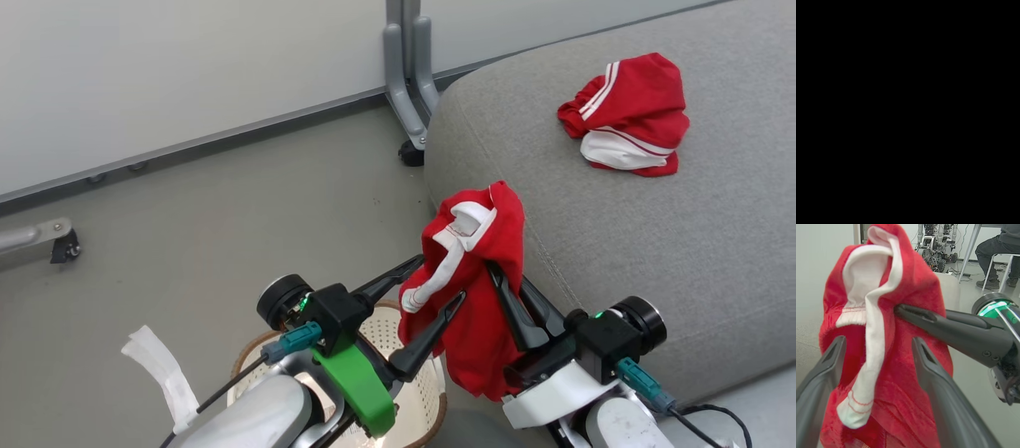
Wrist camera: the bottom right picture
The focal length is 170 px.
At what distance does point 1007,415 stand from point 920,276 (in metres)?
0.807

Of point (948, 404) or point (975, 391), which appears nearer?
point (948, 404)

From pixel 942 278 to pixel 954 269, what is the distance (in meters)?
2.087

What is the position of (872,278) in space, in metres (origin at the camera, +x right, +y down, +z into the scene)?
(-0.023, -0.037, 0.104)

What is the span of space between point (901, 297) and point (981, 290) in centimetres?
215.2

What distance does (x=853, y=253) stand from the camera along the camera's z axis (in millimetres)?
94

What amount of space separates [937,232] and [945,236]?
381mm

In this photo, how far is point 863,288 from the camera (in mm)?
105

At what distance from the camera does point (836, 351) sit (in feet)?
0.276

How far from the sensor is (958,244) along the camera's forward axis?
3355 mm

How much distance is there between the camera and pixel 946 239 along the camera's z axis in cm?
309.9

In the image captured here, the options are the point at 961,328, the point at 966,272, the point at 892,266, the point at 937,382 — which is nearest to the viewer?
the point at 937,382

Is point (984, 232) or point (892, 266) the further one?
point (984, 232)

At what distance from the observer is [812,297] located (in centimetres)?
93.9

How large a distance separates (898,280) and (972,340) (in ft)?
0.220

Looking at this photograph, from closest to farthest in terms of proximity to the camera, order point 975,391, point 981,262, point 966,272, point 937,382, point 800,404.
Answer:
1. point 800,404
2. point 937,382
3. point 975,391
4. point 981,262
5. point 966,272

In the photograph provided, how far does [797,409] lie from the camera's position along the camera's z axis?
5.3 centimetres

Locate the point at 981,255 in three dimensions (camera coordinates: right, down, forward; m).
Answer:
(0.797, -0.883, 1.953)

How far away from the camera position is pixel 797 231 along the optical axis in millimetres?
729

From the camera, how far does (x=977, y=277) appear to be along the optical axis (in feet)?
8.394

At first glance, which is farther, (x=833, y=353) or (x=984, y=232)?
(x=984, y=232)

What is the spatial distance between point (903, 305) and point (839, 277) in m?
0.049

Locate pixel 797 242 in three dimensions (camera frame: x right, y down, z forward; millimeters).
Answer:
(-565, -494, 747)
